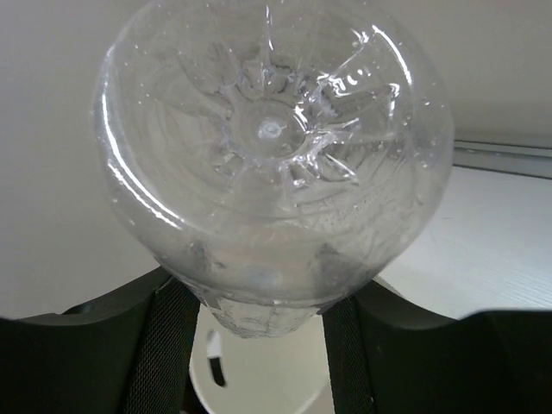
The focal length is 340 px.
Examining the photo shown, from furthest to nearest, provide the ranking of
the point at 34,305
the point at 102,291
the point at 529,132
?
the point at 102,291, the point at 34,305, the point at 529,132

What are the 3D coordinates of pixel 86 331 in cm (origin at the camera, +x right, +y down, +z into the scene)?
(-3.3, 2.1, 5.8)

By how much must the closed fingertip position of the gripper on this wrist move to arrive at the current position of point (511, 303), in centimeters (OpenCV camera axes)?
(27.7, 8.8, 23.4)

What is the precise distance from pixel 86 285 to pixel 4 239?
14.4 centimetres

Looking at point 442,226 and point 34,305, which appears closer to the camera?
point 442,226

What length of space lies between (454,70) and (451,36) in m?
0.052

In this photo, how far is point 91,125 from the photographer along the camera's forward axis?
1.704ft

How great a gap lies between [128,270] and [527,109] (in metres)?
0.651

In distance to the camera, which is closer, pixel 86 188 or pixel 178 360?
pixel 178 360

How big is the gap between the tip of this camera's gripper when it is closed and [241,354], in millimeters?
254

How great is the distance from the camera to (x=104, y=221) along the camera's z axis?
0.572 m

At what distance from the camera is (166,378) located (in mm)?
98

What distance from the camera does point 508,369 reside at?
0.031 meters

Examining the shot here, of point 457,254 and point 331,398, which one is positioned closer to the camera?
point 331,398

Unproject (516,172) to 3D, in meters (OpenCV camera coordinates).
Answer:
(0.317, -0.053, 0.441)

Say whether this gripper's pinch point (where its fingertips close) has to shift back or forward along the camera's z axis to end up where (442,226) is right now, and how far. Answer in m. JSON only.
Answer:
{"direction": "forward", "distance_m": 0.324}

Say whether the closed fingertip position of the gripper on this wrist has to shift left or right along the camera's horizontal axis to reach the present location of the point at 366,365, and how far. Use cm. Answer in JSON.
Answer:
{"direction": "right", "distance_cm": 2.5}

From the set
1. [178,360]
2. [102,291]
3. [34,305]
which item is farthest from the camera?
[102,291]

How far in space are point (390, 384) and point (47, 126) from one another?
571 mm

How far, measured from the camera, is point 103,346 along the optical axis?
63mm

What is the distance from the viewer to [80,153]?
1.706 ft

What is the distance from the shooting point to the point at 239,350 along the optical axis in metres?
0.363

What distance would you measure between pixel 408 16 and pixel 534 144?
243mm

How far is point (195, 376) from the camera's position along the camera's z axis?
32.1 centimetres

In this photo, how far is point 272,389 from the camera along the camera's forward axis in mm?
344

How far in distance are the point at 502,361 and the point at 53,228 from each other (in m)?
0.616

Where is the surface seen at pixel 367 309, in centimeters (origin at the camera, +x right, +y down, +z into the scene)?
(2.1, 2.2, 7.8)
